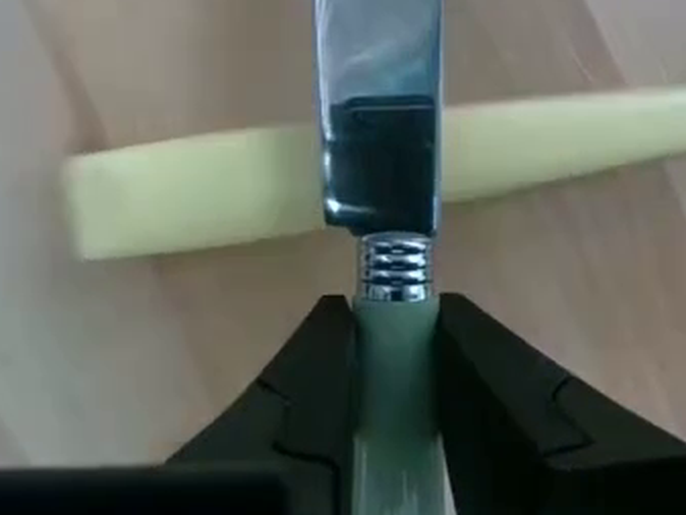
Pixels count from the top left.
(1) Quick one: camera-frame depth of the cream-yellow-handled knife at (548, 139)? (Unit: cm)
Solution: 10.7 cm
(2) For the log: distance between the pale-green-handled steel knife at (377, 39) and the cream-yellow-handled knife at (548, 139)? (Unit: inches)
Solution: 1.3 in
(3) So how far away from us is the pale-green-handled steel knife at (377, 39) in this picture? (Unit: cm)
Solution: 9.2 cm
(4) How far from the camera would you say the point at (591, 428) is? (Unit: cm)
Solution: 6.6 cm
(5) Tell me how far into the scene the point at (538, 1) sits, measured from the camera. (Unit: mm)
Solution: 112 mm
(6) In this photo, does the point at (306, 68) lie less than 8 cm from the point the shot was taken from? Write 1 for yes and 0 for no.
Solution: 0
